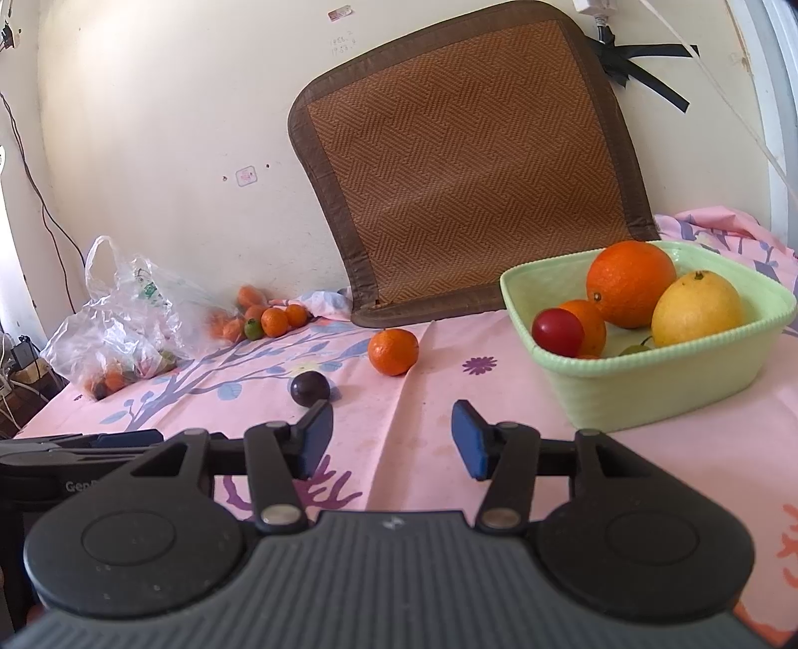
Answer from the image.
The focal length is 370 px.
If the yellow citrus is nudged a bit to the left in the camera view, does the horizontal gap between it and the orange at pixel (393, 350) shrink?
yes
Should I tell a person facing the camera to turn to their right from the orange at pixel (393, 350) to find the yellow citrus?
no
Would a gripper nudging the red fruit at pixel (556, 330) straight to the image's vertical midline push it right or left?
left
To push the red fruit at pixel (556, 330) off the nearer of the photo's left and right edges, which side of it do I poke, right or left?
left
